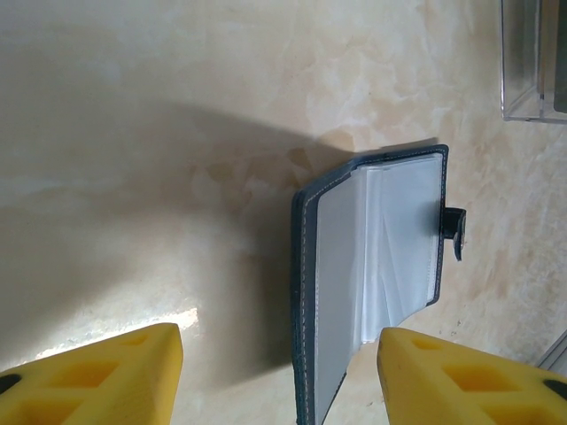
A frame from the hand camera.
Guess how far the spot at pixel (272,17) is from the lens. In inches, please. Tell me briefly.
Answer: Measured from the camera, the spot at pixel (272,17) is 5 inches away.
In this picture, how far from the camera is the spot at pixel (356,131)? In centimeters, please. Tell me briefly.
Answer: Seen from the camera, the spot at pixel (356,131) lies at a depth of 16 centimeters.
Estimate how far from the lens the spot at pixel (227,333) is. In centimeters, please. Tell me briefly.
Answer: Along the camera's viewing axis, the spot at pixel (227,333) is 14 centimeters out.
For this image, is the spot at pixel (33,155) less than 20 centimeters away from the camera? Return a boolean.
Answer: true
